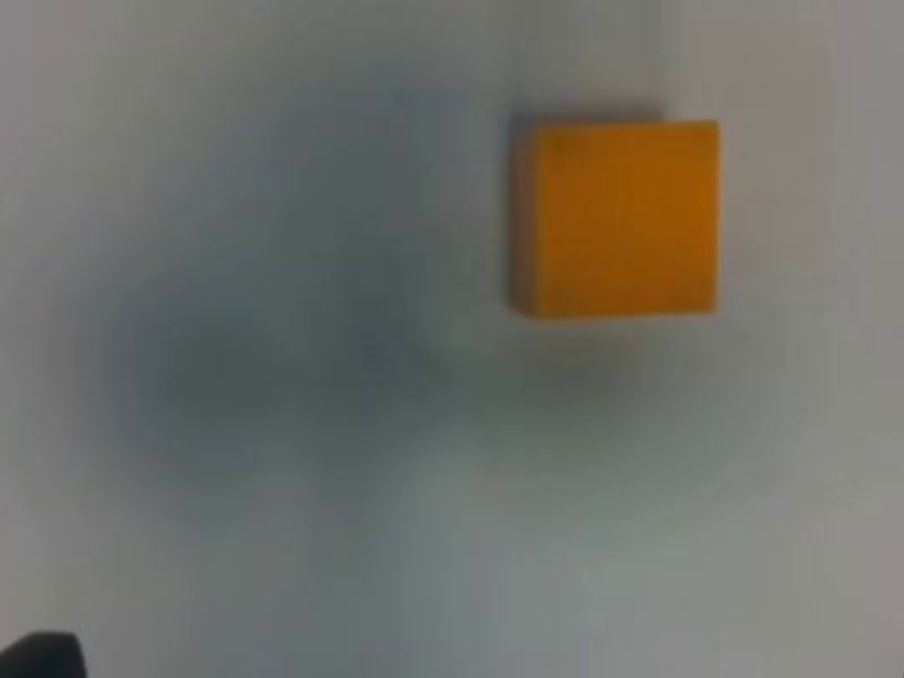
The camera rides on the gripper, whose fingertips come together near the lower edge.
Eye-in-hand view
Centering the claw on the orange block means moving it 3 cm right and 3 cm up.
